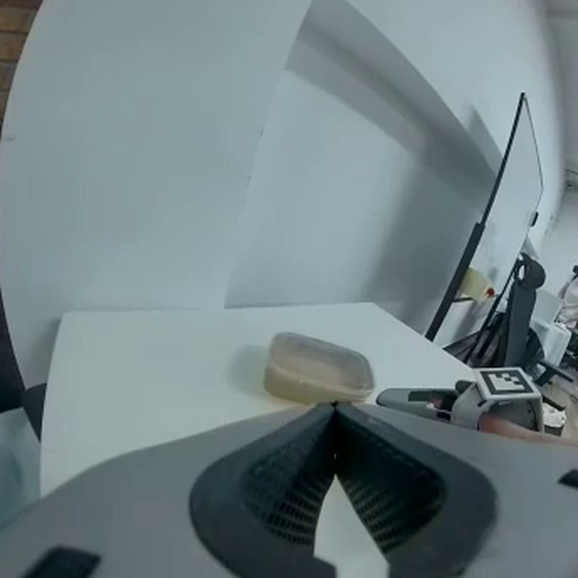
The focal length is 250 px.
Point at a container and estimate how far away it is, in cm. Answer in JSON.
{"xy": [308, 370], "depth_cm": 33.4}
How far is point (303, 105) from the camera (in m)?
0.589
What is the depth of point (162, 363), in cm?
30.6
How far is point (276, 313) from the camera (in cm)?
55.9
